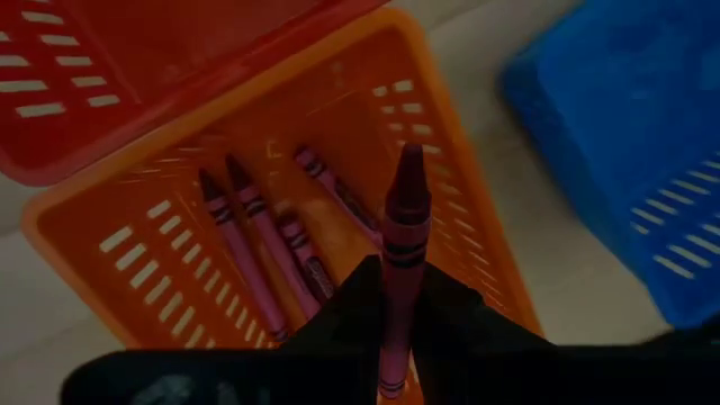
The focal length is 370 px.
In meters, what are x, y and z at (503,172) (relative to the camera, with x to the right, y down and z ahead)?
(0.064, -0.015, 0.165)

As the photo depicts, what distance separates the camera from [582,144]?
0.103 meters

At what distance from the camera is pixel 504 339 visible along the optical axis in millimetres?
58

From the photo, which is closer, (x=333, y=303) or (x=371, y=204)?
(x=333, y=303)

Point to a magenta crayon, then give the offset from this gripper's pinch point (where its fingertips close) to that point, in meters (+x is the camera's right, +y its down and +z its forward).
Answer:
(402, 259), offset (-0.002, -0.008, -0.037)

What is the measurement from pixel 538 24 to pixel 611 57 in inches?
1.40

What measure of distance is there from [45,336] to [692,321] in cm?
26.3

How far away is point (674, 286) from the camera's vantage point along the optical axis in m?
0.133

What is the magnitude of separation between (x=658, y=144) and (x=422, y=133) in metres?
0.128

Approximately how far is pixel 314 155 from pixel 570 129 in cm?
9.1

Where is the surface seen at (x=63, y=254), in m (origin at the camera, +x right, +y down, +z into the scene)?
(-0.083, 0.014, 0.100)

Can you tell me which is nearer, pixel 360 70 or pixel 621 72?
pixel 360 70

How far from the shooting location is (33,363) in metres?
0.169

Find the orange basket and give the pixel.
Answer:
[136,241]

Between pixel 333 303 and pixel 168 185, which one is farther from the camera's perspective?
pixel 168 185

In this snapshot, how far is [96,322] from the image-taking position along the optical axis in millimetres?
166

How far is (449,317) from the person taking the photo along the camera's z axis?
0.216 feet

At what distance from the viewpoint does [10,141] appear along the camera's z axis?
0.092m

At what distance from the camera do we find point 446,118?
0.097 m
